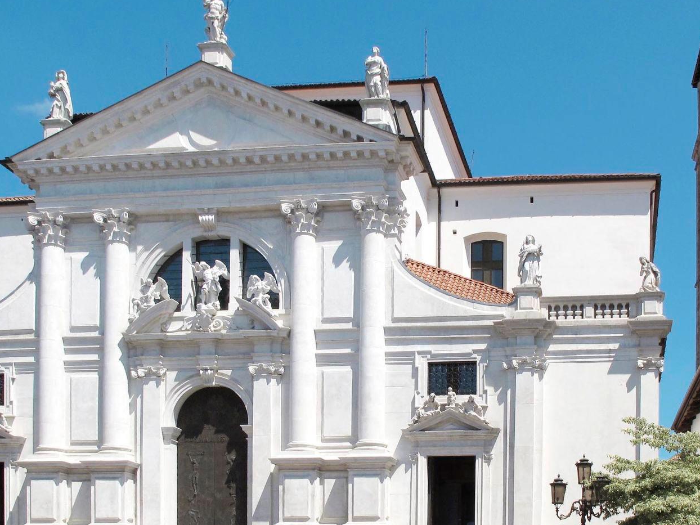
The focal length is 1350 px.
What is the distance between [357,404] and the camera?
3857cm

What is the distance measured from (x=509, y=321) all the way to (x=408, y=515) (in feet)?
20.3

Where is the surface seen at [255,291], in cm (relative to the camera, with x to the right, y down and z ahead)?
(-277, 86, 3953)

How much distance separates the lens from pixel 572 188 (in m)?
45.4

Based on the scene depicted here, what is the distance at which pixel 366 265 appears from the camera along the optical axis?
38954 millimetres

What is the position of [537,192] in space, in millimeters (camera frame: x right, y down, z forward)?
(6321, -2367, 45536)

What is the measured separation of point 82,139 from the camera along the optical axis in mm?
40776

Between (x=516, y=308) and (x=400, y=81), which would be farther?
(x=400, y=81)

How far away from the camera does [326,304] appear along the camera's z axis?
39.5m

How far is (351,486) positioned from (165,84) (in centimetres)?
1306

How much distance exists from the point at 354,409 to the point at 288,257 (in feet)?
16.0

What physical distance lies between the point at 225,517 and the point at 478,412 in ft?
26.6

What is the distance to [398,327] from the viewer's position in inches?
1530

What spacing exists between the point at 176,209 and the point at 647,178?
1572 centimetres

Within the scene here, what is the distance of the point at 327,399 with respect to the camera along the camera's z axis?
3893cm

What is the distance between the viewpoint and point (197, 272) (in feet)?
131

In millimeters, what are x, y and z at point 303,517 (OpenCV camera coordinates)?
(-1317, 7160, 37672)

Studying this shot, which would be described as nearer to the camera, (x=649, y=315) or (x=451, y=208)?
(x=649, y=315)

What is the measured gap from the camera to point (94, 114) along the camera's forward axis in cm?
4077

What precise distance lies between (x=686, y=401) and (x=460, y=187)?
21920mm

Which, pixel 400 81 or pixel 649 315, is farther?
pixel 400 81
